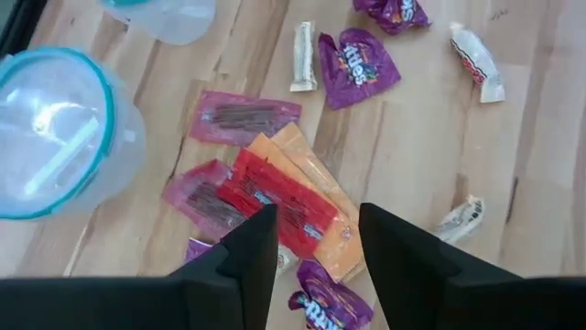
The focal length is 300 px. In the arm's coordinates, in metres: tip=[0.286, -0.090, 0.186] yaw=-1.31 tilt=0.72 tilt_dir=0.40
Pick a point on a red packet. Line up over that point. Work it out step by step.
Red packet: at (259, 186)
Going straight down, the gripper lands at: (331, 255)
Offset right in the image ≈ -0.067 m
Offset up in the image ≈ 0.066 m
Image right, in the arm's axes = (cos(yaw), sin(yaw)) = (cos(-1.31), sin(-1.31)) = (0.258, -0.966)
Image up, in the arm's axes = (-sin(yaw), cos(yaw)) = (0.966, 0.258)
Move = offset right · image right + offset up · image up = -0.067 · (0.258, -0.966) + 0.066 · (0.966, 0.258) = (0.046, 0.082) m
Goal = tip + move = (0.286, -0.090) + (0.046, 0.082) = (0.332, -0.008) m
Length of the move = √(0.046² + 0.082²) = 0.094 m
Already lined up (within 0.02 m)? 0.094 ≥ 0.02, so no
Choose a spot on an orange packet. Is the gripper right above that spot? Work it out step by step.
Orange packet: at (339, 252)
Going straight down, the gripper lands at: (331, 255)
Offset right in the image ≈ 0.007 m
Offset up in the image ≈ 0.002 m
Image right, in the arm's axes = (cos(yaw), sin(yaw)) = (cos(-1.31), sin(-1.31)) = (0.258, -0.966)
Image up, in the arm's axes = (-sin(yaw), cos(yaw)) = (0.966, 0.258)
Move = offset right · image right + offset up · image up = 0.007 · (0.258, -0.966) + 0.002 · (0.966, 0.258) = (0.004, -0.006) m
Goal = tip + move = (0.286, -0.090) + (0.004, -0.006) = (0.290, -0.096) m
Length of the move = √(0.004² + (-0.006)²) = 0.007 m
Lined up (within 0.02 m)? 0.007 < 0.02, so yes
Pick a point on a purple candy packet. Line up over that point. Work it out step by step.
Purple candy packet: at (397, 15)
Going straight down, the gripper lands at: (331, 255)
Offset right in the image ≈ 0.076 m
Offset up in the image ≈ 0.219 m
Image right, in the arm's axes = (cos(yaw), sin(yaw)) = (cos(-1.31), sin(-1.31)) = (0.258, -0.966)
Image up, in the arm's axes = (-sin(yaw), cos(yaw)) = (0.966, 0.258)
Move = offset right · image right + offset up · image up = 0.076 · (0.258, -0.966) + 0.219 · (0.966, 0.258) = (0.231, -0.017) m
Goal = tip + move = (0.286, -0.090) + (0.231, -0.017) = (0.517, -0.107) m
Length of the move = √(0.231² + (-0.017)²) = 0.232 m
Already lined up (within 0.02 m)? 0.232 ≥ 0.02, so no
